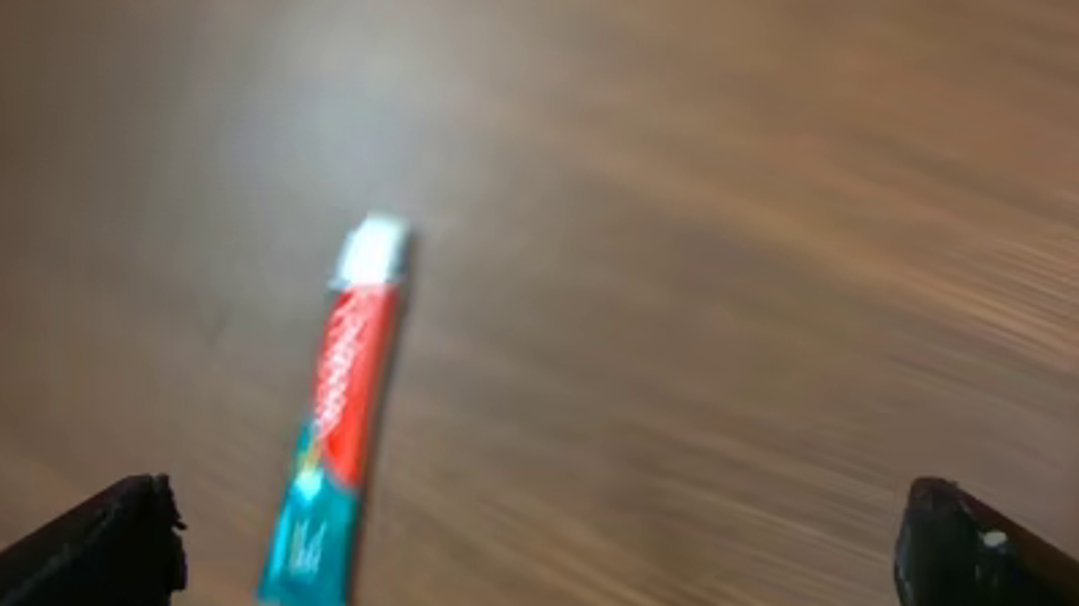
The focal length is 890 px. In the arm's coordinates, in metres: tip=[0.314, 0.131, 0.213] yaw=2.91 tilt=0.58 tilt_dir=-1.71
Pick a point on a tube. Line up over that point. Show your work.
Tube: pixel (338, 430)
Where the gripper would land: (574, 379)
Gap right in the image ~ -0.086 m
Gap up in the image ~ -0.019 m
Image right, in the arm's axes = (cos(yaw), sin(yaw)) = (cos(2.91), sin(2.91)) = (-0.973, 0.230)
Image up, in the arm's axes = (-sin(yaw), cos(yaw)) = (-0.230, -0.973)
Move = gap right * image right + gap up * image up = -0.086 * (-0.973, 0.230) + (-0.019) * (-0.230, -0.973) = (0.088, -0.001) m
Goal = tip + move = (0.314, 0.131) + (0.088, -0.001) = (0.402, 0.130) m
Distance to move = sqrt(0.088**2 + (-0.001)**2) = 0.088 m
Lined up already (within 0.02 m)? 0.088 >= 0.02, so no
